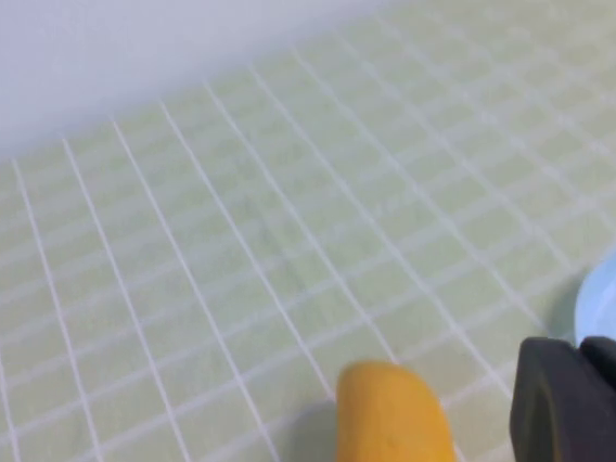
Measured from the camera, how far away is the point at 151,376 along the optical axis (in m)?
0.443

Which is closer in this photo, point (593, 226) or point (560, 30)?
point (593, 226)

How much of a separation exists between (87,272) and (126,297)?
0.047 metres

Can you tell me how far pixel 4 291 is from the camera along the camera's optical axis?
1.703 ft

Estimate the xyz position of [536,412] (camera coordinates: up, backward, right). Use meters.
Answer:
(-0.028, -0.099, 0.035)

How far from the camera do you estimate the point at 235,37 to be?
67.2 cm

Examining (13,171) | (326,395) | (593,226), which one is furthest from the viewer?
(13,171)

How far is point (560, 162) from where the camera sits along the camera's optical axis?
0.518 meters

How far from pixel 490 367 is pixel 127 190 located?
0.344 metres

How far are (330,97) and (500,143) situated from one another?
16.9 cm

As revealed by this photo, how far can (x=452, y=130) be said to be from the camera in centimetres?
56.4

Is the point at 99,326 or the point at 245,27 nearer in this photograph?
the point at 99,326

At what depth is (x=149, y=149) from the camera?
2.014 ft

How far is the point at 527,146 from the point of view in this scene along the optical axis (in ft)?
1.759

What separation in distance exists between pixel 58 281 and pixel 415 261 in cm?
27.8

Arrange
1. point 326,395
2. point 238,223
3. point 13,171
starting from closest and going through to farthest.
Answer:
point 326,395 → point 238,223 → point 13,171

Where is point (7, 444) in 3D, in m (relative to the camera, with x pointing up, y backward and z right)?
(-0.138, -0.425, -0.194)

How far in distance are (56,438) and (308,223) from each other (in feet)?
0.764

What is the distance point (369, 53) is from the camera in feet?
2.167

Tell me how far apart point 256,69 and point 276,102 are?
0.063m

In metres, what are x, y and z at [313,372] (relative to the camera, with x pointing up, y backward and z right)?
(-0.093, -0.425, 0.004)

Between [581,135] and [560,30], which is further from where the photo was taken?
[560,30]

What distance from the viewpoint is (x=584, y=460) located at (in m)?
0.074
